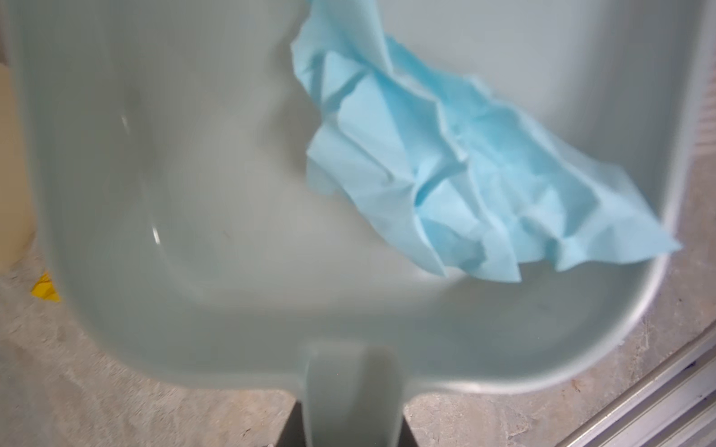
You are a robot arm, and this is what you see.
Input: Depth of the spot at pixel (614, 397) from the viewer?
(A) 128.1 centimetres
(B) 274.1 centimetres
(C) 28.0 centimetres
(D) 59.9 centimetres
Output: (C) 28.0 centimetres
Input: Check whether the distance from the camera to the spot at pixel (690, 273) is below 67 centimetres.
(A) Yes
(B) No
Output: (A) Yes
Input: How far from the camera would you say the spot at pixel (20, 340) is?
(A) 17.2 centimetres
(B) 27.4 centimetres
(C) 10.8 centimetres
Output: (B) 27.4 centimetres
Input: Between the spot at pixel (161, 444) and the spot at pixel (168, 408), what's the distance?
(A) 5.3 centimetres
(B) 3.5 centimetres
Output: (B) 3.5 centimetres
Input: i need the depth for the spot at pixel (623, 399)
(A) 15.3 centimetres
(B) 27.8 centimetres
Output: (B) 27.8 centimetres
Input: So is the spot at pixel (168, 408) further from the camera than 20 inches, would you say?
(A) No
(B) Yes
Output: (A) No
